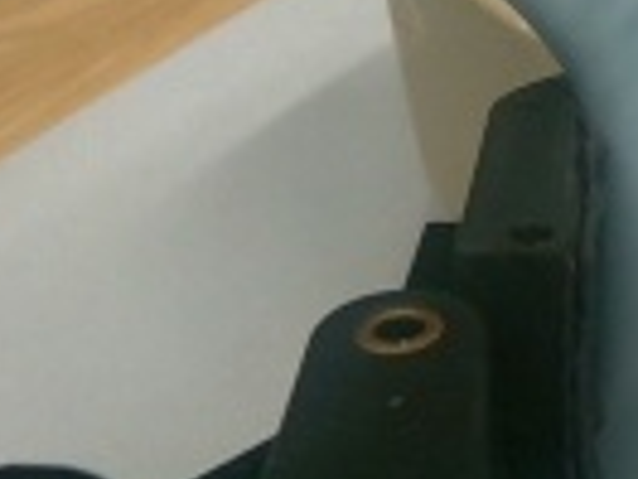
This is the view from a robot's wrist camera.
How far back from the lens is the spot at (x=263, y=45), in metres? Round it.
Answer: 0.36 m
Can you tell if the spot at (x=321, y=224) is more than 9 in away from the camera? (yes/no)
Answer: yes
